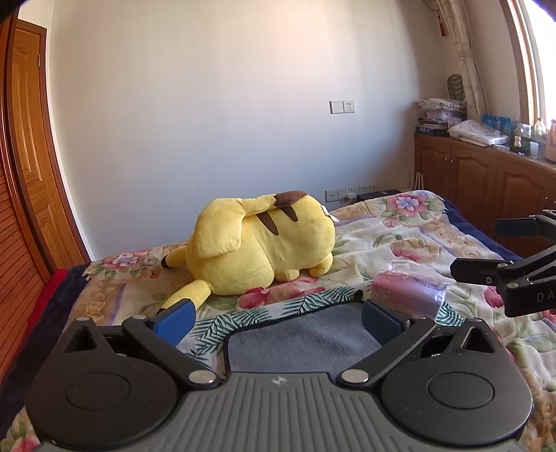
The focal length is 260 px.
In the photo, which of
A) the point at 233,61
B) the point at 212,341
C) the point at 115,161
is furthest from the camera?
the point at 115,161

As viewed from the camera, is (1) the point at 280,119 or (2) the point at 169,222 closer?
(1) the point at 280,119

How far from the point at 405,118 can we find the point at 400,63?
0.412 meters

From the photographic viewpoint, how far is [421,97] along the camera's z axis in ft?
4.771

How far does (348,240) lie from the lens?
2.555 ft

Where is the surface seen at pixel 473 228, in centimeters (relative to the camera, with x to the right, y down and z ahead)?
(69.1, -4.3, 73.9)

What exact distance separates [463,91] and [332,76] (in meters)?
0.997

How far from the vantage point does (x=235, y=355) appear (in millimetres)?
412

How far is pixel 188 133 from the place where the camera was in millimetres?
1337

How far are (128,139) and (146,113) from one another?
18.8 centimetres

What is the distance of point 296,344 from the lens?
0.424m

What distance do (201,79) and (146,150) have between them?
1.719 ft

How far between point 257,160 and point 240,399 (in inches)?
60.35

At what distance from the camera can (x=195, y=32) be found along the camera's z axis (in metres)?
1.066

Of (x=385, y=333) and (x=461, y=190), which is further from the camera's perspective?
(x=461, y=190)

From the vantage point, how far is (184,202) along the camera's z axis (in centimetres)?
150.9

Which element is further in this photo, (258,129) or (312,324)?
(258,129)

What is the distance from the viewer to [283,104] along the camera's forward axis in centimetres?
137.0

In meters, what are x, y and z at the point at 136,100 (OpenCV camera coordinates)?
(-0.843, -0.817, 1.172)

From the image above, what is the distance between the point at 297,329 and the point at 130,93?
5.019 ft

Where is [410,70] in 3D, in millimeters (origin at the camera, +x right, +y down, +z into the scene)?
(912, -1201, 1360)

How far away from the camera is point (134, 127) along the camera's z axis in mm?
1239

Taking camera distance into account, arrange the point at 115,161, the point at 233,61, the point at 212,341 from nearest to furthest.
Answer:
the point at 212,341 < the point at 233,61 < the point at 115,161
